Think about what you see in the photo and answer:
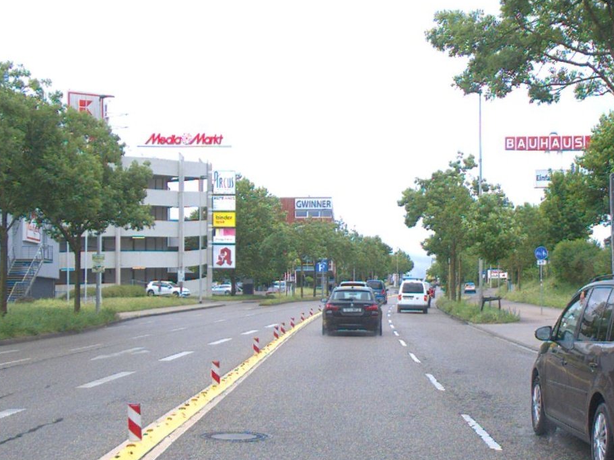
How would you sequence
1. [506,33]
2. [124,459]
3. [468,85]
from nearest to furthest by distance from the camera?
[124,459] < [506,33] < [468,85]

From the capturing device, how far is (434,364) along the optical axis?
21.2m

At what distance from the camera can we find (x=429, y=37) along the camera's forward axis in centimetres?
2049

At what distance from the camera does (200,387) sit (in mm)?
16580

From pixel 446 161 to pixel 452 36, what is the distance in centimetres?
5563

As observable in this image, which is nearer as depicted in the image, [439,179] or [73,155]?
[73,155]

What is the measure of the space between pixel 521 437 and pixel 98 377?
970 centimetres

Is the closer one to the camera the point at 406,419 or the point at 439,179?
the point at 406,419

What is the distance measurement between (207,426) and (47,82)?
2853 cm

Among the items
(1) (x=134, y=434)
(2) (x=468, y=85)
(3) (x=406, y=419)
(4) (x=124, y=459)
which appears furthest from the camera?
(2) (x=468, y=85)

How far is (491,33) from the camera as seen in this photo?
737 inches

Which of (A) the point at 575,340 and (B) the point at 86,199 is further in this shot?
(B) the point at 86,199

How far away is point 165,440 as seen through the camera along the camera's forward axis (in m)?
10.6

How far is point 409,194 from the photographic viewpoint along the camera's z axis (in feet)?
249

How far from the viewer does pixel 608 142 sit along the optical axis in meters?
73.9

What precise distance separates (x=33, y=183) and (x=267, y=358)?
59.0 feet

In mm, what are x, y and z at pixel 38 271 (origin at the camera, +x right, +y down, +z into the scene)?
(-19637, 2910, 80604)

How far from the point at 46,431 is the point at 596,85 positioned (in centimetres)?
1344

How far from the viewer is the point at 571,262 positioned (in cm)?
7386

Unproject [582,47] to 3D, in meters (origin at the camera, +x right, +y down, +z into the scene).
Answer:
(4.63, -2.93, 18.27)

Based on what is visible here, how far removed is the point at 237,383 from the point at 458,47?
25.1 ft

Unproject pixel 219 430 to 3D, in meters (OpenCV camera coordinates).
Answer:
(-0.92, 2.01, 11.46)

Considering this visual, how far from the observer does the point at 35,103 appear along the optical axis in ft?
123
